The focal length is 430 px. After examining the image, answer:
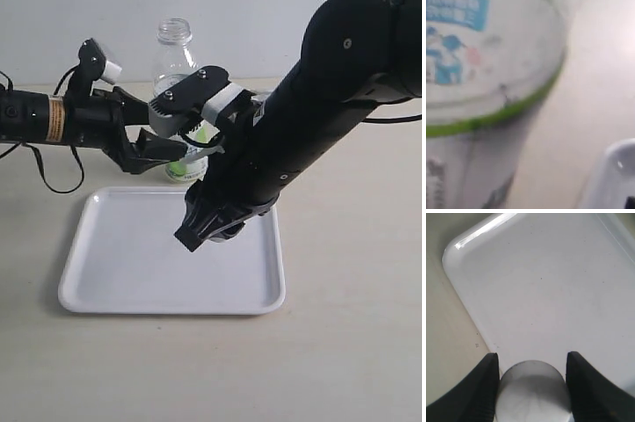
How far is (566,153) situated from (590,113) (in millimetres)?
41

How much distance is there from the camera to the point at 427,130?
7.8 centimetres

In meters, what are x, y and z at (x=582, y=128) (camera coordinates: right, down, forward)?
(0.033, 0.015, 0.280)

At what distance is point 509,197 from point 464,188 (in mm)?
139

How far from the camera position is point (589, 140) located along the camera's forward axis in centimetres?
27.4

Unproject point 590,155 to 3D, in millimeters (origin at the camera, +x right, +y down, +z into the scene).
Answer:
(35, 31, 264)

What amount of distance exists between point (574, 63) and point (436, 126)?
25.8 cm

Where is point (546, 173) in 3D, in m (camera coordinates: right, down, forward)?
(0.009, 0.039, 0.249)

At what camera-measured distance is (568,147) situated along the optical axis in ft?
0.874

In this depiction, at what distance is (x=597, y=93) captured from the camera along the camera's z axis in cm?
30.8

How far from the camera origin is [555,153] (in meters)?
0.262

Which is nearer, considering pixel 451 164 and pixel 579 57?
pixel 451 164

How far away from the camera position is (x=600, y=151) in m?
0.267

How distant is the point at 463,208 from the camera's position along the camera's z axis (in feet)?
0.351

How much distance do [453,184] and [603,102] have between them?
0.219m

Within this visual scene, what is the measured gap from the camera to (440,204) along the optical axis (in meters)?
0.101

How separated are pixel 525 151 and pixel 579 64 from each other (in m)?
0.099

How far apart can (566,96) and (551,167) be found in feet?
0.214

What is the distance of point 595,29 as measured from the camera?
368 mm
